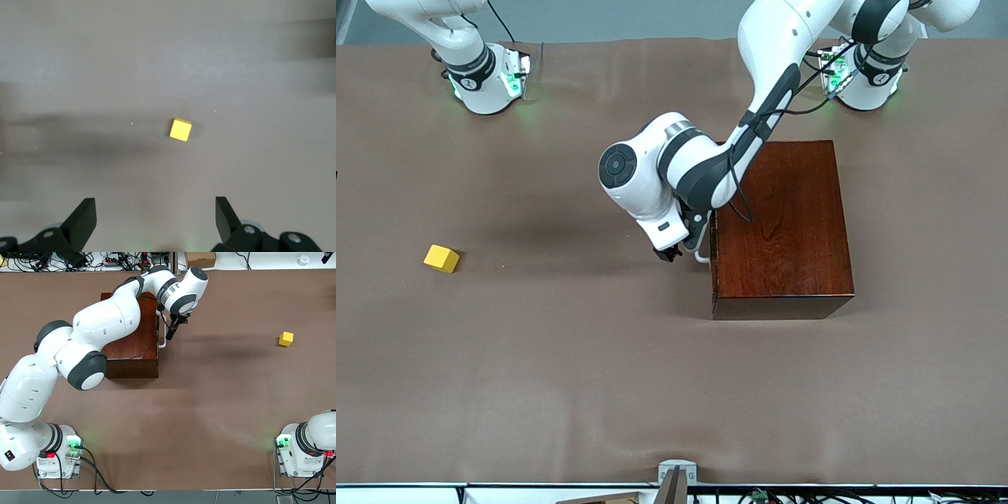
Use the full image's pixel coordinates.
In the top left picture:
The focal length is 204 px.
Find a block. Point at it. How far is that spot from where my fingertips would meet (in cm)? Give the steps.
Where the fingertips would meet: pixel (155, 200), depth ≈ 16.4 cm
Block: pixel (180, 129), depth ≈ 55.4 cm
Ahead = object depth - fingertip depth = 55.4 - 16.4 = 39.0 cm
Right of the fingertips ≈ 4.2 cm
Down from the fingertips ≈ -5.3 cm
Straight-line distance = √(ahead² + right² + down²) = √(39.0² + 4.2² + (-5.3)²) = 39.6 cm
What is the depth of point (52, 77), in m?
0.59
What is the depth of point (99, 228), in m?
0.69
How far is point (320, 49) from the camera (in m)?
0.54
